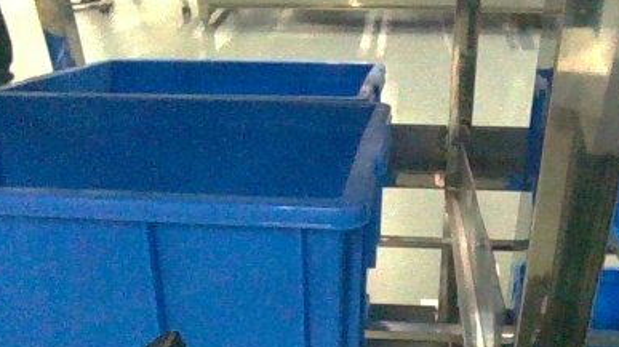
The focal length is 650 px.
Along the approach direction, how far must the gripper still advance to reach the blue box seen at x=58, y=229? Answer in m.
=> approximately 0.273 m
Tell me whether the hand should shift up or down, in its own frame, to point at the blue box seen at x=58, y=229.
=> down
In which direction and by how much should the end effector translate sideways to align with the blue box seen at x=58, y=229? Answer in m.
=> 0.229 m to the left
